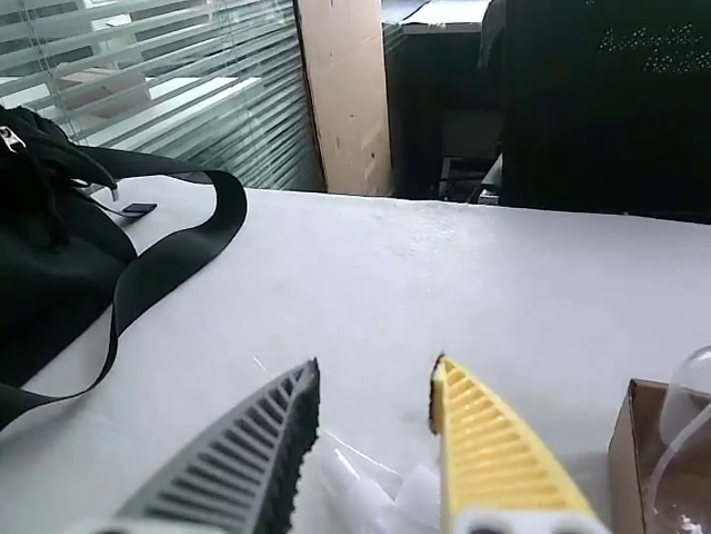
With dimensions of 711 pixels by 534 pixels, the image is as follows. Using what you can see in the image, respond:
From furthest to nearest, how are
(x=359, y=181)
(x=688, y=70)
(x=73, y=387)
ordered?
(x=359, y=181), (x=688, y=70), (x=73, y=387)

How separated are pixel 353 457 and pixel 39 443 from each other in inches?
7.17

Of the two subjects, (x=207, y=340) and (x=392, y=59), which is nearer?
(x=207, y=340)

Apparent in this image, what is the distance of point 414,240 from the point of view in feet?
1.414

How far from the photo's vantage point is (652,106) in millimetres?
500

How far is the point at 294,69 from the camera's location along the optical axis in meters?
0.955

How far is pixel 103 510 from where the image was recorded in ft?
0.821

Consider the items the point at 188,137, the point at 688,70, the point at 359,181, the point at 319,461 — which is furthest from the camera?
the point at 359,181

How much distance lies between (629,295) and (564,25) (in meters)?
0.297

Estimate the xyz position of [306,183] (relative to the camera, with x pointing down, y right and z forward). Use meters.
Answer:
(-0.183, -0.105, 1.066)

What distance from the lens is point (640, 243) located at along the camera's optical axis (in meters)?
0.393

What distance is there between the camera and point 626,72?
1.622 feet

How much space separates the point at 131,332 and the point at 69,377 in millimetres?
49

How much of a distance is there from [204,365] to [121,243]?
0.496ft

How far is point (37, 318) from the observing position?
0.342m

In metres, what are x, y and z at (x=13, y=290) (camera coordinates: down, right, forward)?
(0.014, -0.223, 0.329)

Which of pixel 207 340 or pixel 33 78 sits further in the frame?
pixel 33 78

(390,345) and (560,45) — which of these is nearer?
(390,345)

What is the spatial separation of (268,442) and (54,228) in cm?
35.0

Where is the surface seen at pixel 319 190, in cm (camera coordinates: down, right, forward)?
(-17.4, -8.0, 111.2)

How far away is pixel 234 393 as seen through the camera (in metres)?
0.307

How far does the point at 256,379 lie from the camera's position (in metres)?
0.314

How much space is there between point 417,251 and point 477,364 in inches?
5.24
